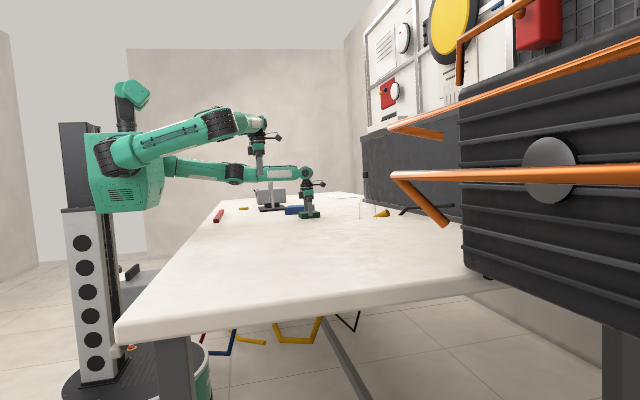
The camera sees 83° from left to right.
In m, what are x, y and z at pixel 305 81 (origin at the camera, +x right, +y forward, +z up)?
(-0.208, 5.194, 1.703)

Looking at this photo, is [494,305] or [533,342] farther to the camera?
[494,305]

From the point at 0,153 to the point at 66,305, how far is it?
8.103ft

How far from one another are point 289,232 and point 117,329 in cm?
87.3

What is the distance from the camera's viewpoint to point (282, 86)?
5132 mm

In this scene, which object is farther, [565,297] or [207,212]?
[207,212]

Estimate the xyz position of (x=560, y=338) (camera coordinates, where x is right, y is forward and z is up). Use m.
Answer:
(1.333, 2.004, -0.768)

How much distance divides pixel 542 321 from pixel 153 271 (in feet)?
9.080

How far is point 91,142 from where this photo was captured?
4.303 ft

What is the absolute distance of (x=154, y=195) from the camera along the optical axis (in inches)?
58.91

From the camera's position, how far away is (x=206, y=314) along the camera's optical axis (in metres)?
0.663

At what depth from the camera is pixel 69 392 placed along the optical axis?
139.7 centimetres

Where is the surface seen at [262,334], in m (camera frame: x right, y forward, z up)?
(-0.384, 2.411, -0.897)

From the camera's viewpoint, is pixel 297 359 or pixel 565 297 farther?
pixel 297 359

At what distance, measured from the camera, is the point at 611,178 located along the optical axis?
336 mm

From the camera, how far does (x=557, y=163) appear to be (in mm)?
520

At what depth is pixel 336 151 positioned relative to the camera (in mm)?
5357

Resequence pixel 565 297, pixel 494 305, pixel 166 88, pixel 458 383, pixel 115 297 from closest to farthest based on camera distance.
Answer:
pixel 565 297 → pixel 115 297 → pixel 458 383 → pixel 494 305 → pixel 166 88

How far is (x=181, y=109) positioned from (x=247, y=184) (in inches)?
52.37

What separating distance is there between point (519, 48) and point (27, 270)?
5.898 m

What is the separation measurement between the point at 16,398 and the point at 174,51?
4.224m

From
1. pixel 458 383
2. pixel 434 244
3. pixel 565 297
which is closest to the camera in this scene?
pixel 565 297

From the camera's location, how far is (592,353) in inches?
71.63
